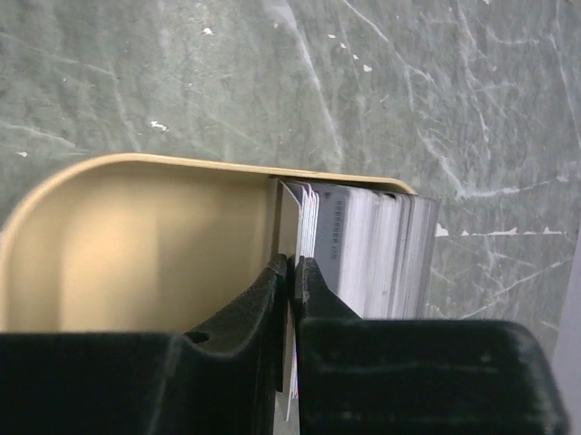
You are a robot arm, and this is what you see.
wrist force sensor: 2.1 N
Can you tell how far the spot at (423,143) is from the camera (cm)?

27

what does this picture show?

it shows a black gripper at a row of thin upright cards in a tan container on a gray veined surface.

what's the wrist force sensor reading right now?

the wrist force sensor reads 2.1 N.

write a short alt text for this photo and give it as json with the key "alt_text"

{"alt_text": "black gripper fingers reaching into a stack of thin cards in a tan container on a gray veined surface"}

Please tell me whether the point at (373,249) or the tan tray at (136,227) is farther from the camera.

point at (373,249)

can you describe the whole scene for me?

a tan container with rounded corners sits on a gray, marble-looking surface with pale veins. a row of thin, card-like pieces stands upright at one end of it, and the rest of the visible inside looks empty. two black gripper fingers come up from the bottom of the view and meet at the cards.

Tell me how far into the scene the spot at (161,270) sits, measured from the camera. [cm]

18

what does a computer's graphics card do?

it processes and renders the images that get shown on the screen.

